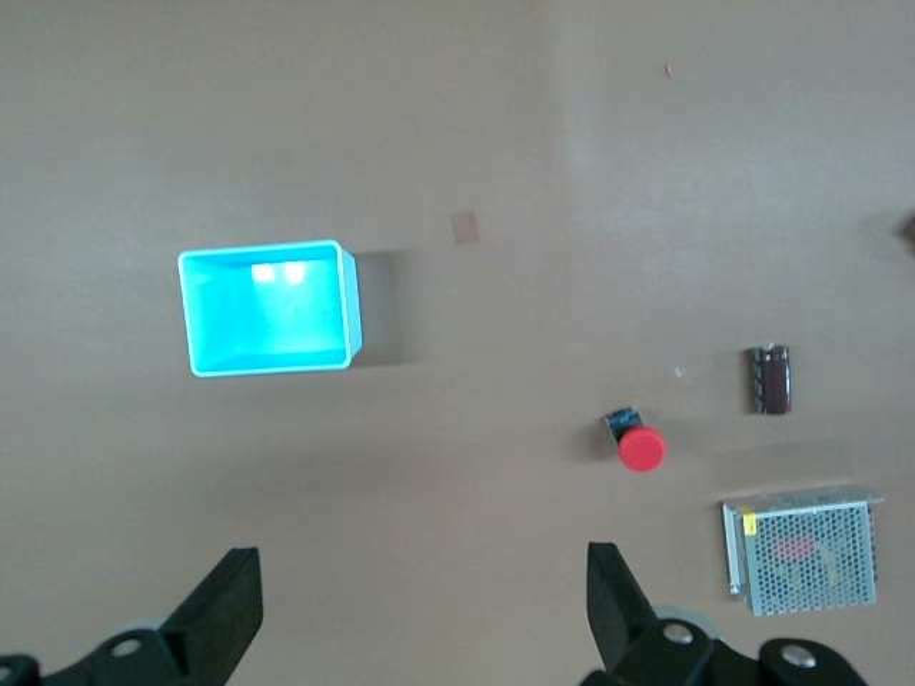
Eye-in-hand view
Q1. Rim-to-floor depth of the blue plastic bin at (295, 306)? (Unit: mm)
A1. Around 67 millimeters.

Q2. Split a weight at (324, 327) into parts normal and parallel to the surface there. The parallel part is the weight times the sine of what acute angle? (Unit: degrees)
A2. Around 1 deg.

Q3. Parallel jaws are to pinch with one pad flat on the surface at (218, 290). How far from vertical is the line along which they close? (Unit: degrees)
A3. Around 83 deg.

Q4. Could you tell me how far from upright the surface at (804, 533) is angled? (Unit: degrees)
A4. Around 88 deg.

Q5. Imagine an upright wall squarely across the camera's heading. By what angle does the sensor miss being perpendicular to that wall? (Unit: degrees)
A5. Around 8 deg.

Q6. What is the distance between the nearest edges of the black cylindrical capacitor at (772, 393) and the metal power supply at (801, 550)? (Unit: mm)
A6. Around 82 millimeters.

